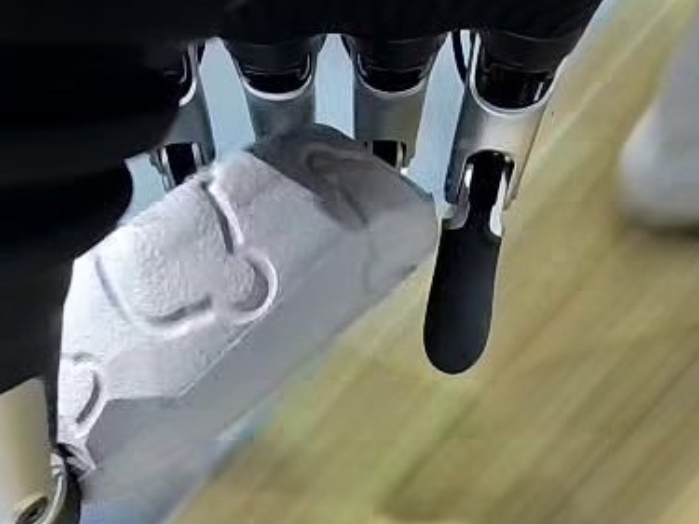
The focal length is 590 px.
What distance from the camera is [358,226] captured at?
0.11 metres

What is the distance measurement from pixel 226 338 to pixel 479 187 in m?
0.07

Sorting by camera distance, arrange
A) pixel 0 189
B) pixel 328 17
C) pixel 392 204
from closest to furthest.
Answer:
1. pixel 0 189
2. pixel 328 17
3. pixel 392 204

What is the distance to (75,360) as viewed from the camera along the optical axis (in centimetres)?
10.1

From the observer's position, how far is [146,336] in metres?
0.10

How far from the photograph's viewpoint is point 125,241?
0.341 feet

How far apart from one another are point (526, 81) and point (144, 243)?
2.90 inches

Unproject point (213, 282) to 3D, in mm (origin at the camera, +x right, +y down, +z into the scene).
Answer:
(-24, 4, 102)

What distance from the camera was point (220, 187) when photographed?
0.350ft

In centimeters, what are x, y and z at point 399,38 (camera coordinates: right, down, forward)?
(0.7, -3.1, 8.5)

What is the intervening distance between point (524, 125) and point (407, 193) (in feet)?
0.10

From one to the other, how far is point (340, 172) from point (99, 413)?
60 mm

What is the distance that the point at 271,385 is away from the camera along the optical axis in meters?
0.11

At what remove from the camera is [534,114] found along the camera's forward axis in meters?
0.12

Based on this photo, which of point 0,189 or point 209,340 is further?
point 209,340

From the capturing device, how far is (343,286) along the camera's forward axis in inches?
4.21

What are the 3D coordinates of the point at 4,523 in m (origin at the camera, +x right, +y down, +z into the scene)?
(-0.049, 0.037, 0.080)

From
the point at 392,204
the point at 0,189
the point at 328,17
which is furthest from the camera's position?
the point at 392,204

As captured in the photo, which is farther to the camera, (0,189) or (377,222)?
(377,222)

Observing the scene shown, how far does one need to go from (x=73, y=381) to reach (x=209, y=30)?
69 millimetres

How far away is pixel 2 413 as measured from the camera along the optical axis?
0.231 feet

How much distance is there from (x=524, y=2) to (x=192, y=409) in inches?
3.14
